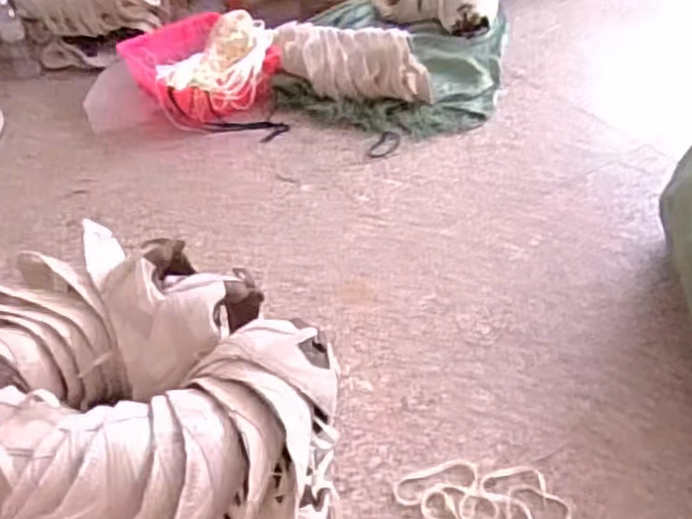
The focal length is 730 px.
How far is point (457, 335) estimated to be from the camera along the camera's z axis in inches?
46.46

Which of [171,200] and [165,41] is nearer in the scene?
[171,200]

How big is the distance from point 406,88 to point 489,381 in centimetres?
81.0

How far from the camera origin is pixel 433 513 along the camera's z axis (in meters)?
0.95

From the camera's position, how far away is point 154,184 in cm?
153.1

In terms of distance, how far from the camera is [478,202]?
143.5cm

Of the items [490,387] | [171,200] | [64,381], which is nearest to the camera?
[64,381]

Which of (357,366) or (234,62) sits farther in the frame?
(234,62)

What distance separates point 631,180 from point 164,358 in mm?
1066

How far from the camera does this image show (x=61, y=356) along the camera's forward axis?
74.5cm

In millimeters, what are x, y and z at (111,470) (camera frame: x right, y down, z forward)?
(-200, 180, 620)

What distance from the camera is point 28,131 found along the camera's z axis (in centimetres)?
169.0

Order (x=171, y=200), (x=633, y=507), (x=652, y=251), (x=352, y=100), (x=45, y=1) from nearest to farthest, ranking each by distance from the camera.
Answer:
1. (x=633, y=507)
2. (x=652, y=251)
3. (x=171, y=200)
4. (x=352, y=100)
5. (x=45, y=1)

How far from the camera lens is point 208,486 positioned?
63.8 cm

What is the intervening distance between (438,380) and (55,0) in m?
1.44

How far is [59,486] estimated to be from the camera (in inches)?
24.11

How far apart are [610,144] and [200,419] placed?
121.6 cm

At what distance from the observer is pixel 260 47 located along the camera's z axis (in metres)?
1.75

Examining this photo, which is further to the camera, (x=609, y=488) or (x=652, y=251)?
(x=652, y=251)

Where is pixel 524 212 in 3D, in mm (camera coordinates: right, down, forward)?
(346, -91, 1405)

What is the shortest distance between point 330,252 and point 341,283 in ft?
0.29

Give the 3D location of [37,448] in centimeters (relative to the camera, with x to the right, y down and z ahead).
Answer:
(-27.3, 16.7, 64.3)

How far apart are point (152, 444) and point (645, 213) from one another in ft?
3.50
